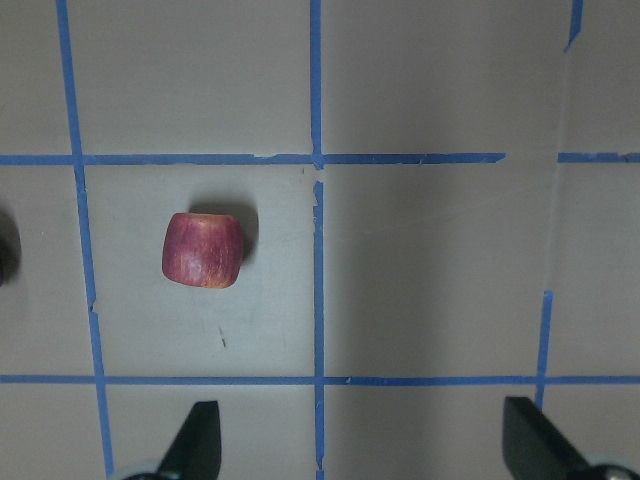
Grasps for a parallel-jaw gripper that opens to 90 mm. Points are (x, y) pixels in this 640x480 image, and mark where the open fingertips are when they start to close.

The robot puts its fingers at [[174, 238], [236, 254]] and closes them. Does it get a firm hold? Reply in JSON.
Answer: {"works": false, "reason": "too_narrow"}

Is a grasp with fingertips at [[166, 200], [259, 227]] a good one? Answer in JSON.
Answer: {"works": false, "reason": "slips"}

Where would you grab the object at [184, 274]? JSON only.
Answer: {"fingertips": [[158, 238], [253, 254]]}

